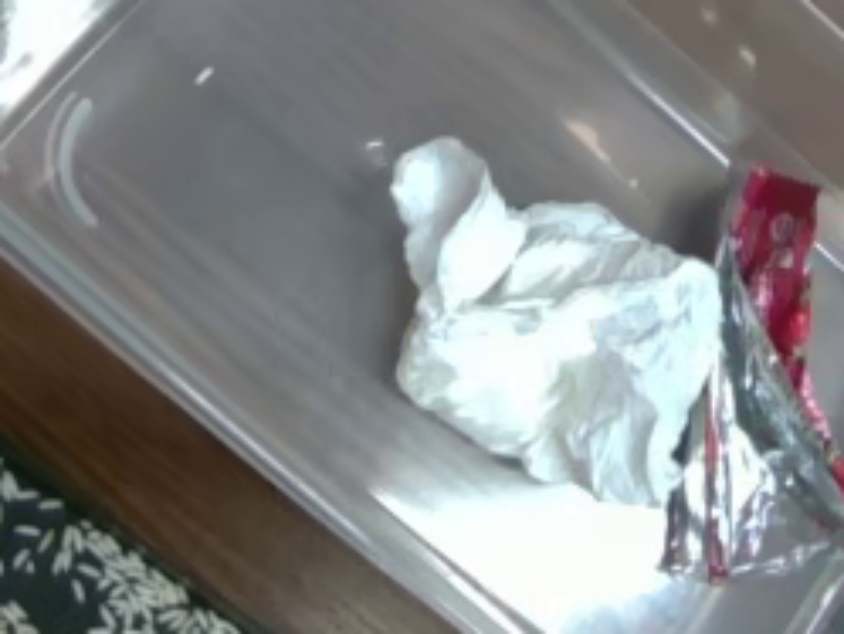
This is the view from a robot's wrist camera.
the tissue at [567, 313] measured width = 0.090 m
